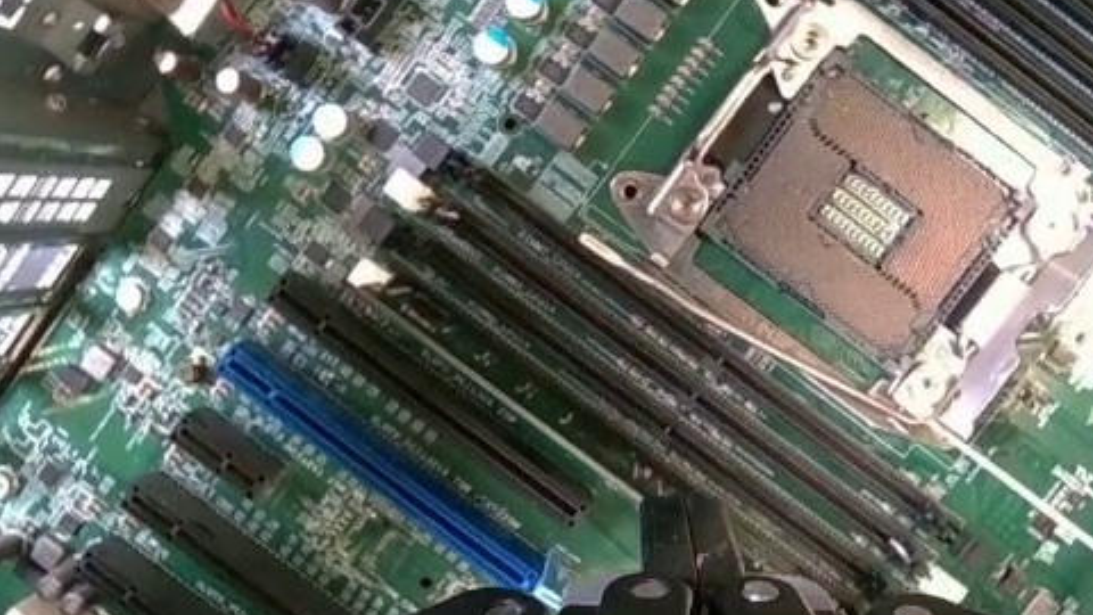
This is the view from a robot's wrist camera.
Q: Would you mind estimating how wide the empty processor socket is?
(A) 0.125 m
(B) 0.057 m
A: (B)
